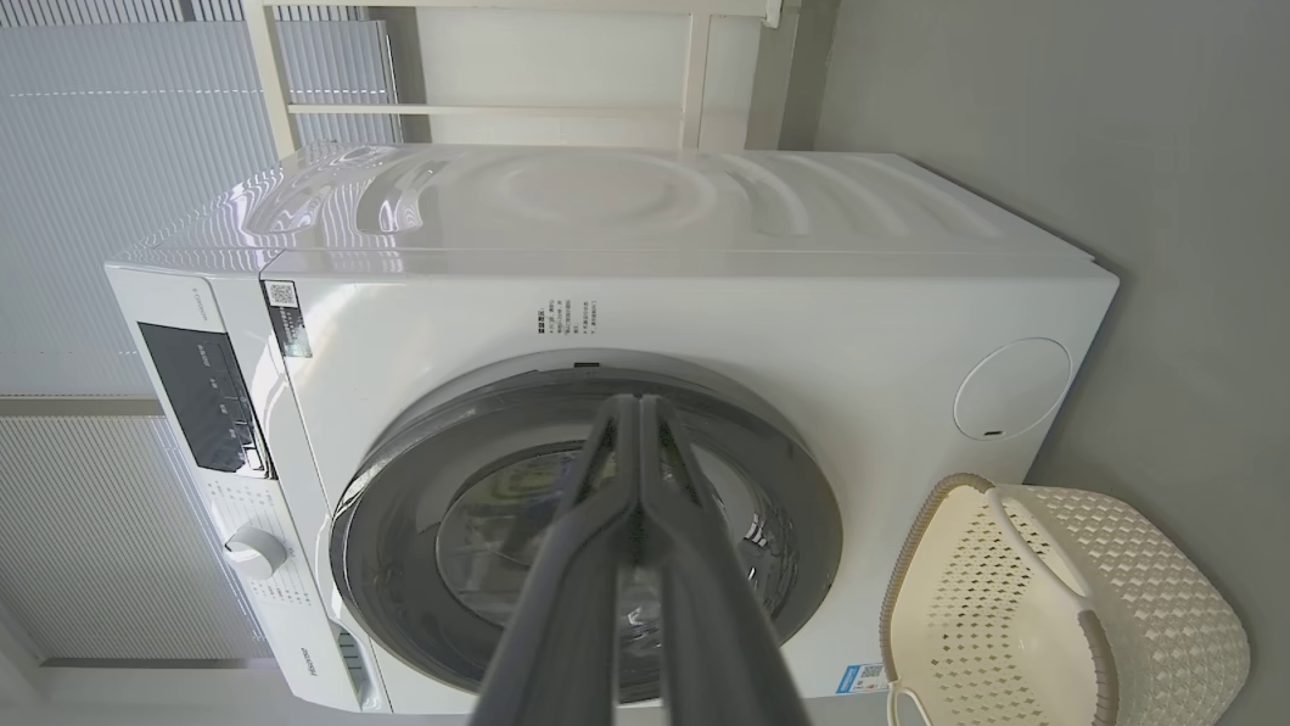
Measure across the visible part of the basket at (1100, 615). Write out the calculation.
Real span ≈ 28.1 cm
Opposite edges: (882, 615), (1234, 615)
Span in the image = 1234 - 882 = 352 px
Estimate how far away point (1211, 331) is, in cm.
40.0
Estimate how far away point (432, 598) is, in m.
0.57
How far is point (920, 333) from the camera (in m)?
0.47
